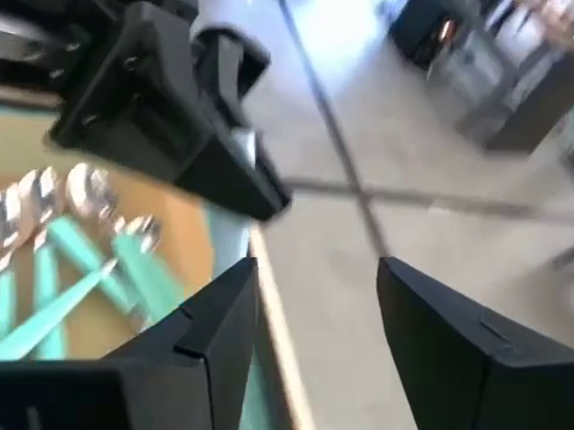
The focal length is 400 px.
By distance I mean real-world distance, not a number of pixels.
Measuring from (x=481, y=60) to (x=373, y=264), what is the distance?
2335 millimetres

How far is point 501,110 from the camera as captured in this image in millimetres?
2955

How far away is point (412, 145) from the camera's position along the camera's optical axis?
252.4 cm

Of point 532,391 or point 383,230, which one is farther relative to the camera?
point 383,230

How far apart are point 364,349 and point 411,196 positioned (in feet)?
3.302

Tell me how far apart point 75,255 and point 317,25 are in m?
2.991

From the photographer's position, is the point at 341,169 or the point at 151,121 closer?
the point at 151,121

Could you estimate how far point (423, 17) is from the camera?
305.5 centimetres

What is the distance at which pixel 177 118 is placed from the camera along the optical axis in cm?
13.7

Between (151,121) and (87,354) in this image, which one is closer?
(151,121)

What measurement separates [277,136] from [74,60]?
6.291 ft

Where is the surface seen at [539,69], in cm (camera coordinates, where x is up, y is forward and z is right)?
(97.9, 264.0, 168.9)

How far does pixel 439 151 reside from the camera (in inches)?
103.93

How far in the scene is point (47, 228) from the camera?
0.359 meters

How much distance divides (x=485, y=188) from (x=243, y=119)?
2787mm

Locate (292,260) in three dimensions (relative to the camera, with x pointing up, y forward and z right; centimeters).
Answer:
(-17.7, 157.8, 2.1)

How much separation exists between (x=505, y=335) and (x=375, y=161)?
7.376 feet

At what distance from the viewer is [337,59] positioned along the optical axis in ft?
9.102

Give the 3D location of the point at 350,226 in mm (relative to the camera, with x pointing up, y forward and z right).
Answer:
(-50, 1845, 290)

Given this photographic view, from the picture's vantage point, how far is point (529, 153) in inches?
125.08

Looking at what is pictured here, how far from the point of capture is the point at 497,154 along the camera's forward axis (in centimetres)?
300.1

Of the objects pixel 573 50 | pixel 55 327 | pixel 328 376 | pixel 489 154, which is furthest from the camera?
pixel 489 154

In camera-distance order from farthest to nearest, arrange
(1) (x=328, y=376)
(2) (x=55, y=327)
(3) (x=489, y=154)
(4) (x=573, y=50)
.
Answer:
(3) (x=489, y=154) > (4) (x=573, y=50) > (1) (x=328, y=376) > (2) (x=55, y=327)
